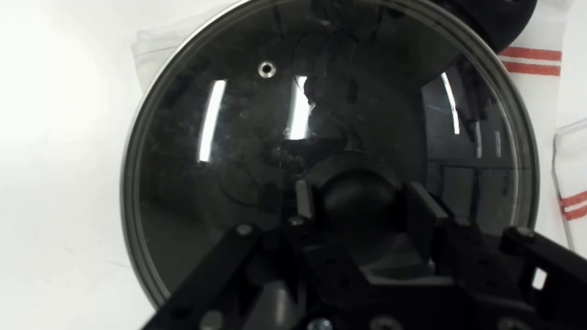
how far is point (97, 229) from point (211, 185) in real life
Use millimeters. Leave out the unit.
183
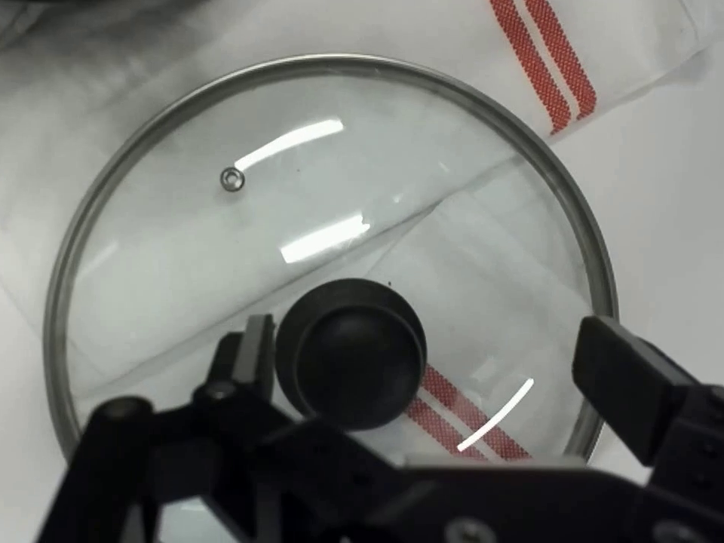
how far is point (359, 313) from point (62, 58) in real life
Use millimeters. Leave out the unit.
174
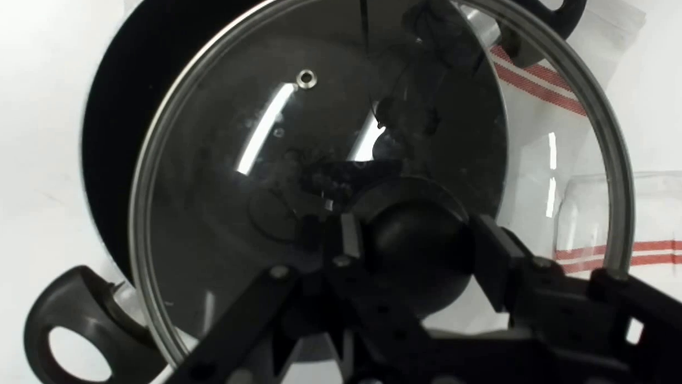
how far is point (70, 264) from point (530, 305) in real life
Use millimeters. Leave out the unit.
367
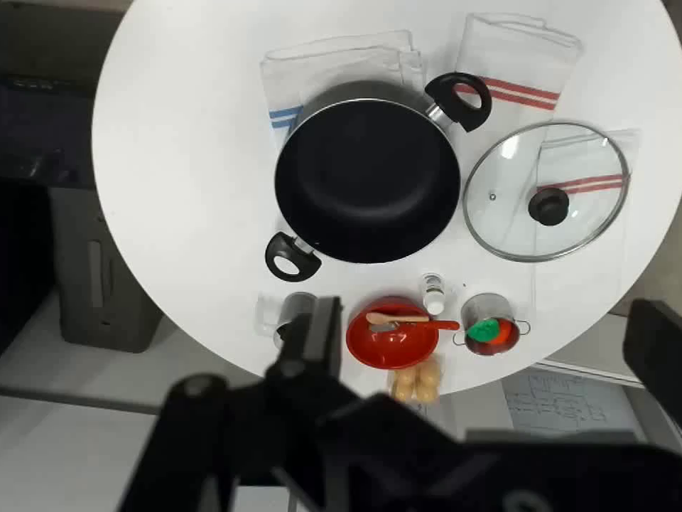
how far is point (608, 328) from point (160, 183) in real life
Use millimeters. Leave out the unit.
1614
